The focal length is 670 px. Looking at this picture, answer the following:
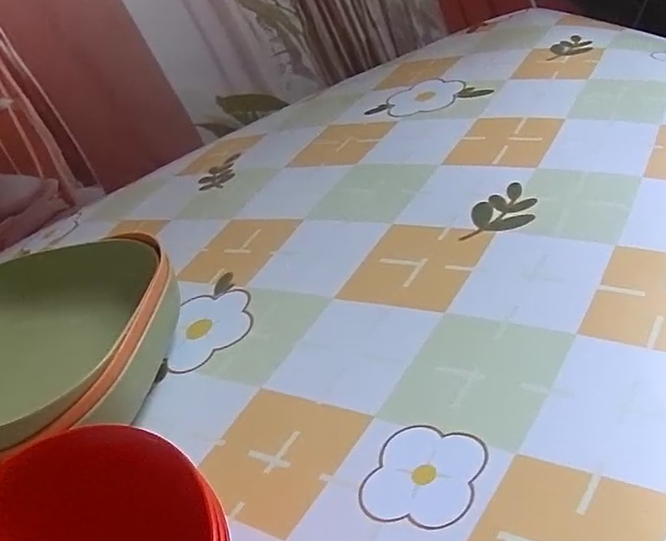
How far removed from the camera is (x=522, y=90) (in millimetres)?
421

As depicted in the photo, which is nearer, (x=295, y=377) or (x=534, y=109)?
(x=295, y=377)

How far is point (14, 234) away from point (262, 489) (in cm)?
54.4

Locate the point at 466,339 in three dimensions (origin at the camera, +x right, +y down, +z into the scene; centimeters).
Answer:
(5.2, 2.5, 26.0)

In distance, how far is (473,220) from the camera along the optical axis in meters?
0.323

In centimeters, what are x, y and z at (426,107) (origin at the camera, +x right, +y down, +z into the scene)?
(6.6, -11.1, 44.7)

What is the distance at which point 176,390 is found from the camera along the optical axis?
29.5 centimetres

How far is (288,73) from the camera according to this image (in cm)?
68.5

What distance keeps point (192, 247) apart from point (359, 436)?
0.657 ft

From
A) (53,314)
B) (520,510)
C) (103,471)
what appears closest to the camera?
(103,471)

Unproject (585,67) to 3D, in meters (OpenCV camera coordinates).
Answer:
(0.173, -0.142, 0.422)

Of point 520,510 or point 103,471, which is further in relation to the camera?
point 520,510

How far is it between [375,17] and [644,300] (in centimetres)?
51.8

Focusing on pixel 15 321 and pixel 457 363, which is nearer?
pixel 457 363

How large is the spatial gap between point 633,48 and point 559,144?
0.152 meters

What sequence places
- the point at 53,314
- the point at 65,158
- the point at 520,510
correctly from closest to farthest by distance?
the point at 520,510, the point at 53,314, the point at 65,158

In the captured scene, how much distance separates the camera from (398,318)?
283mm

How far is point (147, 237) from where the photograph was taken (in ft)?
1.108

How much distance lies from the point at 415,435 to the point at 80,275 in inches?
8.68

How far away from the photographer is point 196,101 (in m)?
0.671

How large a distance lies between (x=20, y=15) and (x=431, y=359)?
0.531 metres

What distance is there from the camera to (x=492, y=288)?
0.914 ft

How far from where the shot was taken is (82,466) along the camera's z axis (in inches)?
6.75
